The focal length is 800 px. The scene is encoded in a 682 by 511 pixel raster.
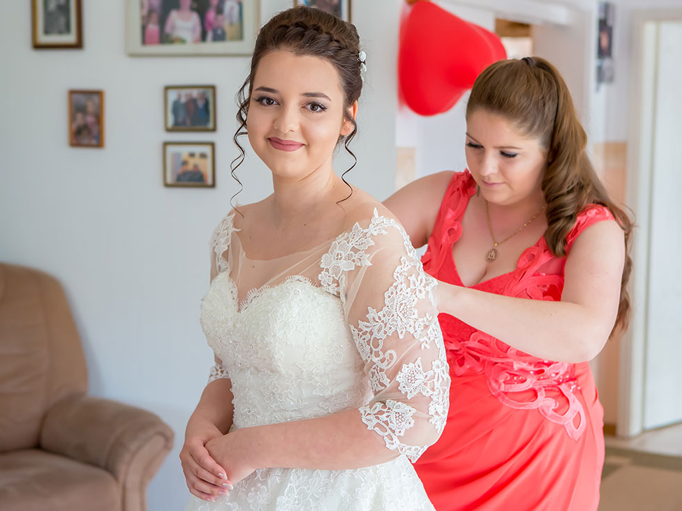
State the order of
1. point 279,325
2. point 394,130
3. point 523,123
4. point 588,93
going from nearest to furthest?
point 279,325
point 523,123
point 394,130
point 588,93

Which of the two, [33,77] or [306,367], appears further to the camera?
[33,77]

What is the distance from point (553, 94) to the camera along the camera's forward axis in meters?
1.69

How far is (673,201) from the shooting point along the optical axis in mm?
4783

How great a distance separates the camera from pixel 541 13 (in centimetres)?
392

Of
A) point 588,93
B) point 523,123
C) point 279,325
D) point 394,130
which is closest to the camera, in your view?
point 279,325

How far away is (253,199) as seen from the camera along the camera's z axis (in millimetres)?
3091

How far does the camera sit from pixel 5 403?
3121 mm

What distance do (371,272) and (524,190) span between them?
63 cm

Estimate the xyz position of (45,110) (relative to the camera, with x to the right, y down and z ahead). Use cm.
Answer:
(-122, -60, 333)

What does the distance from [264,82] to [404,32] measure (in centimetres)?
177

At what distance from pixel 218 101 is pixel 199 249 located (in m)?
0.59

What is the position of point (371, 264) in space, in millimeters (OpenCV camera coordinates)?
(48, 14, 1252)

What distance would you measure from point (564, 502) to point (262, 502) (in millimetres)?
683

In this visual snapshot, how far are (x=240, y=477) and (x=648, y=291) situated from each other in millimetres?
3931

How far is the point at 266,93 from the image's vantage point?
4.37 feet

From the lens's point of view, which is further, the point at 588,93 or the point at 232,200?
the point at 588,93

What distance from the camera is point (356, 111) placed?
146 cm

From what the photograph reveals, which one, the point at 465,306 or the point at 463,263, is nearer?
the point at 465,306

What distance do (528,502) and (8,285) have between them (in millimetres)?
2372

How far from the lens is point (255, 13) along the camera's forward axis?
9.81ft

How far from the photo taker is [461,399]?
1.71 meters

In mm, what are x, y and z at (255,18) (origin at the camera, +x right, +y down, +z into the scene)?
(-320, -884, 2995)
